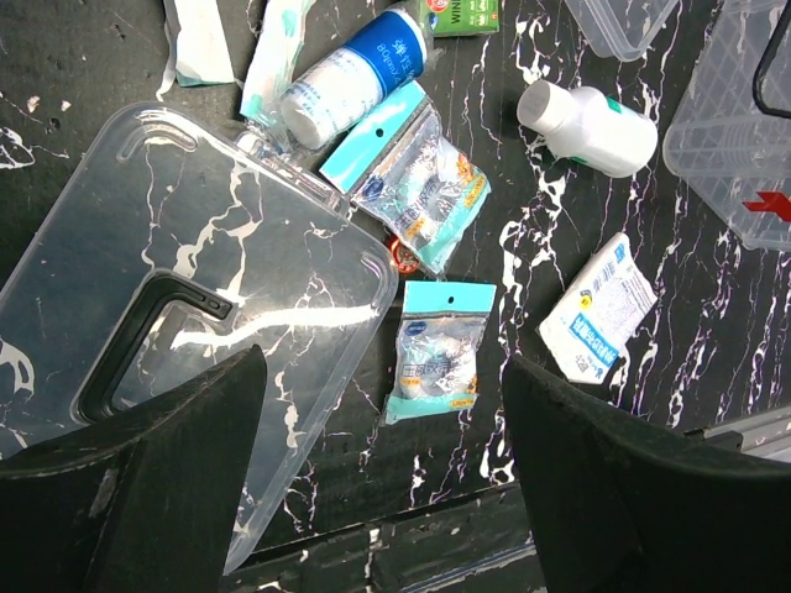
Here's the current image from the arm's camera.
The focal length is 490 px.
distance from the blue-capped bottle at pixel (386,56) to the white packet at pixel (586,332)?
25.8 cm
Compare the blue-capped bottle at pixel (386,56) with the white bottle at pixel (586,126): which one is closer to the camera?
the blue-capped bottle
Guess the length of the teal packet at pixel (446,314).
8.9 cm
